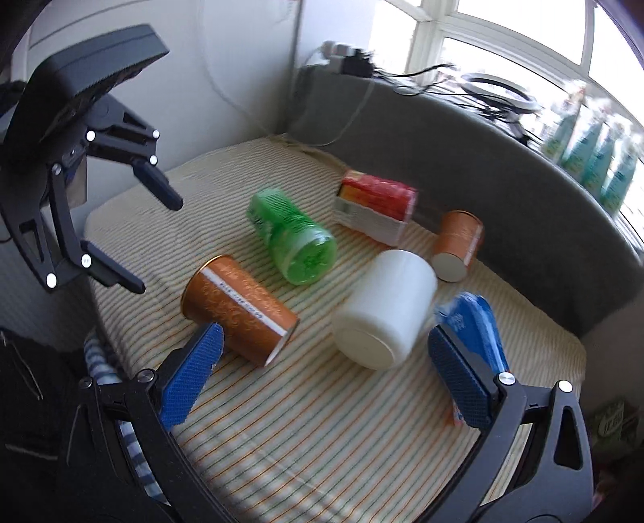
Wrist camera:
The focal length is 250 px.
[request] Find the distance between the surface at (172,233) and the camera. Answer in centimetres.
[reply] Looks like 29 centimetres.
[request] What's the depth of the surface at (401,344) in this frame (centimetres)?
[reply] It's 17 centimetres away.
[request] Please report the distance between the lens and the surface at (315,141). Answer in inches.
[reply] Somewhere near 21 inches.
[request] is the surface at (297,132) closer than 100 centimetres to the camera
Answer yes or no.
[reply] yes
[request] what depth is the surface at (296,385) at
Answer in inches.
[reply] The depth is 8 inches.
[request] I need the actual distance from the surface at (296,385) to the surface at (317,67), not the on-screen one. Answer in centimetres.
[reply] It's about 59 centimetres.
